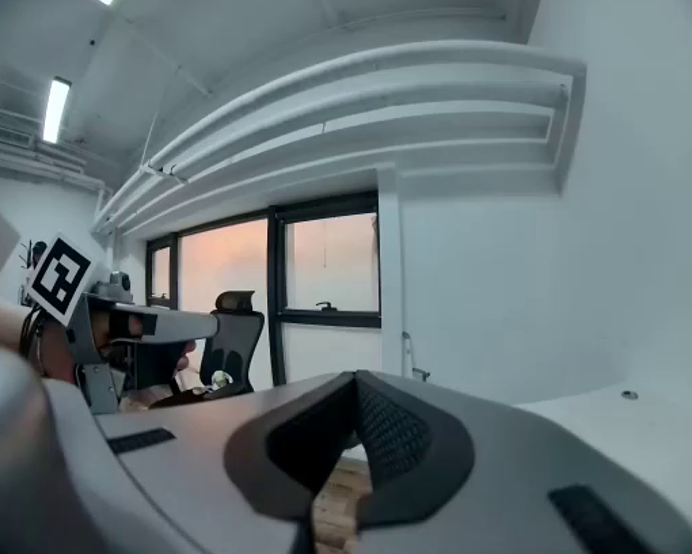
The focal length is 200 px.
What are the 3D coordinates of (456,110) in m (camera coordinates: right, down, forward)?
(0.580, -0.878, 0.812)

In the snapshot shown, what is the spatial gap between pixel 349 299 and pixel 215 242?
1.589m

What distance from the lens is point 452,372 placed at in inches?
37.89

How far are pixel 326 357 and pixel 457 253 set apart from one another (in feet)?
3.832

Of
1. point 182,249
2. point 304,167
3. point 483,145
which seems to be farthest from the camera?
point 182,249

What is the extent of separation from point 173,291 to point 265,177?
2.028 meters

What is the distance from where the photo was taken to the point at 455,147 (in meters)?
0.958

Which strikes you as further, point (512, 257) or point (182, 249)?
point (182, 249)

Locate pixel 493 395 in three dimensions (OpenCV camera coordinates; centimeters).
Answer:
(78.6, 65.2, 87.7)

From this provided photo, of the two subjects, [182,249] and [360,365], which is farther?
[182,249]

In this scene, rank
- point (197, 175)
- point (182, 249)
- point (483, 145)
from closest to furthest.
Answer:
point (483, 145)
point (197, 175)
point (182, 249)

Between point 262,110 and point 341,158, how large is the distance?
22.12 inches

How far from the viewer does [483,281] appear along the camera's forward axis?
92.0cm

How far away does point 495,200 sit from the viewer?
0.892m

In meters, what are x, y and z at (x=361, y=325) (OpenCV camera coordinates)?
(0.106, 0.331, 1.385)

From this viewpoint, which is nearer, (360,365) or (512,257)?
(512,257)

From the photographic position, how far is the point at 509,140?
0.842 meters

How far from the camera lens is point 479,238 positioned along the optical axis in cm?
92.7

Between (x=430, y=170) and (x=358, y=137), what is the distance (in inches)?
18.98

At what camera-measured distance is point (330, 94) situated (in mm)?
843

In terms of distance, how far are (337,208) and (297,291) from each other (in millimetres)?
711

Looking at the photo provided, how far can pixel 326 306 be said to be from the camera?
1.521 metres

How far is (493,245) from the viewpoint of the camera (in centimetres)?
90.2
